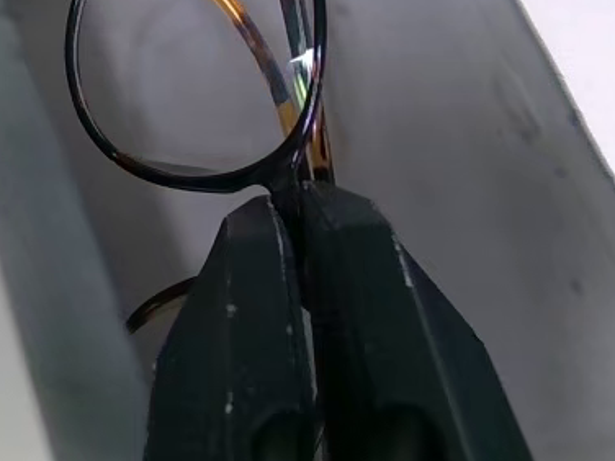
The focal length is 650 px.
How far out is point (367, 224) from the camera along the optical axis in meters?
0.08

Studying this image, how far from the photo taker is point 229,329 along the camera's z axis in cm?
6.5

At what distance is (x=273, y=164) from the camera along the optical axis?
0.10 m

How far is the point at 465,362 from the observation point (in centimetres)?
6.7

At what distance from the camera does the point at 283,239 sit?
0.08 m

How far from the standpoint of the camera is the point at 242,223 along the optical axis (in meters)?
0.08

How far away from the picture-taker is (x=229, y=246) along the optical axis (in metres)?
0.08

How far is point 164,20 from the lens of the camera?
0.14 metres

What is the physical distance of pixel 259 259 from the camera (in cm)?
7.5
